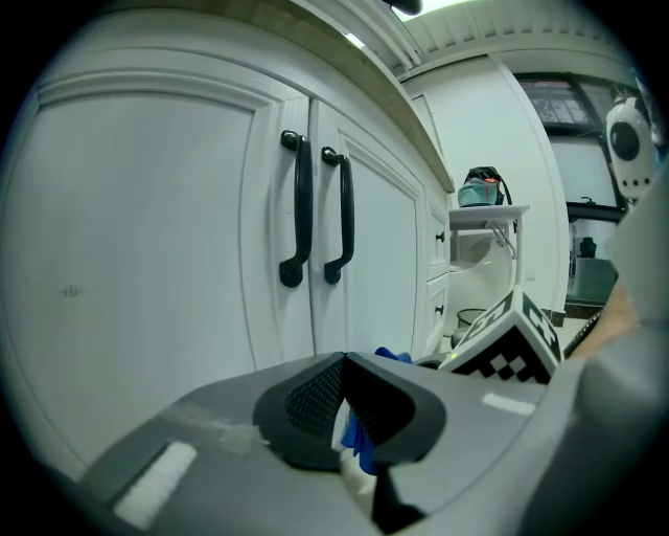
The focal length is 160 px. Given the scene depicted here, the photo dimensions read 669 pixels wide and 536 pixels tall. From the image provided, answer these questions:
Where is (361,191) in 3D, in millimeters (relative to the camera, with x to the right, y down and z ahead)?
(25, -93, 166)

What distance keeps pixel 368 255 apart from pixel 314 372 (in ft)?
0.442

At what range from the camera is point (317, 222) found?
123 mm

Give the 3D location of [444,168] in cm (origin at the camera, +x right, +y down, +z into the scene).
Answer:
(30.9, -30.7, 35.9)

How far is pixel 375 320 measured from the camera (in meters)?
0.198

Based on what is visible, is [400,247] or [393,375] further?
[400,247]

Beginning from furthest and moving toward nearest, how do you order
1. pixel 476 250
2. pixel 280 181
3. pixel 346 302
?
1. pixel 476 250
2. pixel 346 302
3. pixel 280 181

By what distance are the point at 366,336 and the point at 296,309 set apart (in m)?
0.108

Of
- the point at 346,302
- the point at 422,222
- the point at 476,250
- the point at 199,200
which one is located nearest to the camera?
the point at 199,200

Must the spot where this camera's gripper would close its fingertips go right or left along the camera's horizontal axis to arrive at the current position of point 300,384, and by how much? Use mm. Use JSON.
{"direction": "left", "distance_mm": 26}

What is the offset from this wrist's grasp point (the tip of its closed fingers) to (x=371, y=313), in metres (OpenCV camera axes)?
(0.032, -0.003, 0.080)

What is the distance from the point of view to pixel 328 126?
12.3cm

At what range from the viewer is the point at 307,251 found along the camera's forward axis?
9.6 cm

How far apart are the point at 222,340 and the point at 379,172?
24.8 cm

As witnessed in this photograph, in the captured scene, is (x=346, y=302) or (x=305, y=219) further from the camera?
(x=346, y=302)

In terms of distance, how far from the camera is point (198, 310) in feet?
0.241

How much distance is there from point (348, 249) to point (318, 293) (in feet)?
0.141

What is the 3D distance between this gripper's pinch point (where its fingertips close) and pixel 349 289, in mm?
57

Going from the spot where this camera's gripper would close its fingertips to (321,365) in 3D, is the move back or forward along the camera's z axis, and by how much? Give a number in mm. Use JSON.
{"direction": "back", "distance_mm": 26}

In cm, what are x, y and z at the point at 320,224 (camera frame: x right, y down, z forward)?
(-1.5, -3.9, 12.5)

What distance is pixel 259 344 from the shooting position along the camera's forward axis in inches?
3.83

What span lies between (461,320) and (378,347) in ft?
1.573

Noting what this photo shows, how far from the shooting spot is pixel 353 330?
0.536 feet

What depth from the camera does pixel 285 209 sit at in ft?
0.345

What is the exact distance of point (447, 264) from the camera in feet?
1.720

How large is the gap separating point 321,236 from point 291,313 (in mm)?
65

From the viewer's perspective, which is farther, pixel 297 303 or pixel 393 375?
pixel 297 303
